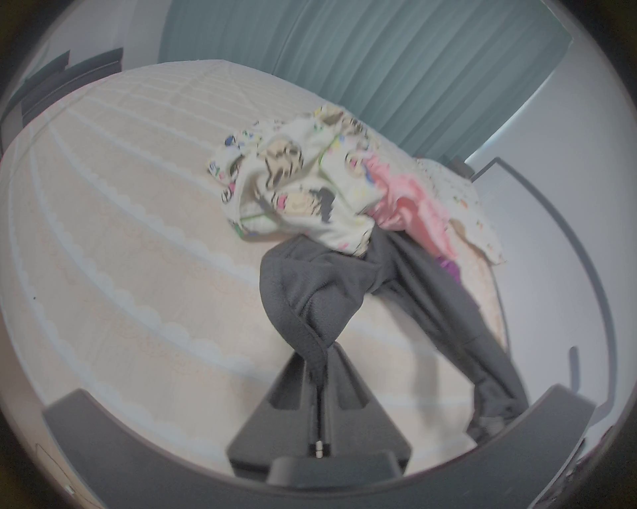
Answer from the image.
The extra depth of the point at (396,125) over the point at (346,345) is 92 cm.
Measured from the camera, the farther of the point at (386,263) and the point at (236,189) is the point at (386,263).
The vector from the point at (386,263) to the point at (346,345) has a length of 10 cm.
